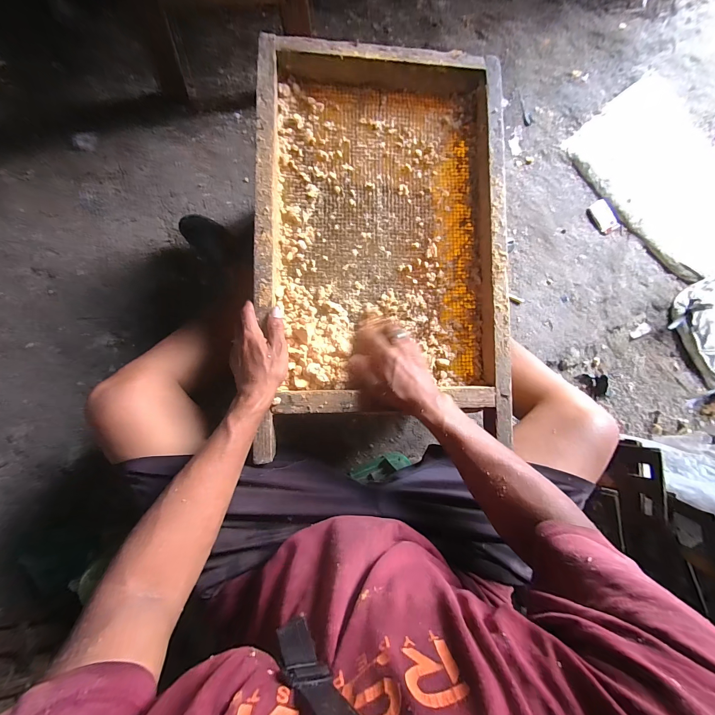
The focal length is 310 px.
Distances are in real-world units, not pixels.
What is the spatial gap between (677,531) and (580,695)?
27.27 inches

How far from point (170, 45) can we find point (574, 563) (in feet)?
4.04

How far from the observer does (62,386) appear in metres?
0.80

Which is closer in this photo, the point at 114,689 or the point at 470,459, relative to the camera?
the point at 114,689

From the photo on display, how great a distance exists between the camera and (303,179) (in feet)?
1.78

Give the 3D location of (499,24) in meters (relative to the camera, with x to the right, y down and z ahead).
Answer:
(0.489, -1.147, 1.058)

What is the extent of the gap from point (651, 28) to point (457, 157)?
132.9 cm

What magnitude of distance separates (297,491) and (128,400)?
0.897 ft

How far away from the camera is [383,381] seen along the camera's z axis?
1.478 feet

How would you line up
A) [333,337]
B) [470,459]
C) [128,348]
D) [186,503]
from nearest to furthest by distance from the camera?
[186,503], [470,459], [333,337], [128,348]

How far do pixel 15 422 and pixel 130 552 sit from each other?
76.9 cm

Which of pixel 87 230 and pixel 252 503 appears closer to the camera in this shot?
pixel 252 503

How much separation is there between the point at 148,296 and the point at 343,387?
0.64 meters

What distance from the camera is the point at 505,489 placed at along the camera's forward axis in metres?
0.37

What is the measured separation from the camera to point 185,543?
1.045ft

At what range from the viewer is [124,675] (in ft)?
0.73

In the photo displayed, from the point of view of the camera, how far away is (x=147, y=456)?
418mm

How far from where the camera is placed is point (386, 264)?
55.4 centimetres

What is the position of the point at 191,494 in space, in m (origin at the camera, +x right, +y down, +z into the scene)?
(-0.181, 0.150, 0.335)

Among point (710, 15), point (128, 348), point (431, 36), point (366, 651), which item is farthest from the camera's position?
point (710, 15)

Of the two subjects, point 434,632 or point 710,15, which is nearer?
point 434,632

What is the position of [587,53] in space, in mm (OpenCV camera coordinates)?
(824, -1092, 1101)

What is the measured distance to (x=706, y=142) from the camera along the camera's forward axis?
3.748ft
